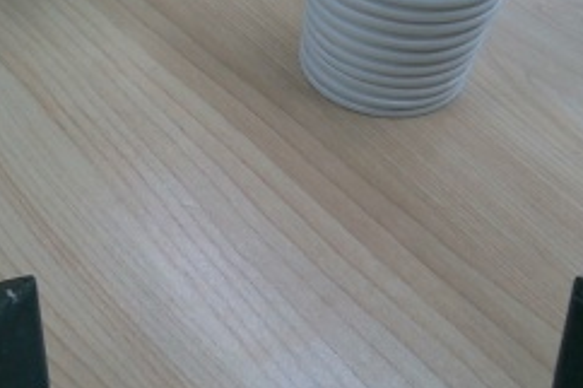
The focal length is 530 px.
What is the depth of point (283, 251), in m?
0.173
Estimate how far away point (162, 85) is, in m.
0.217
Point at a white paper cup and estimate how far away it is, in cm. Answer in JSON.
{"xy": [396, 27], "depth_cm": 17.7}
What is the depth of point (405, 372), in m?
0.151
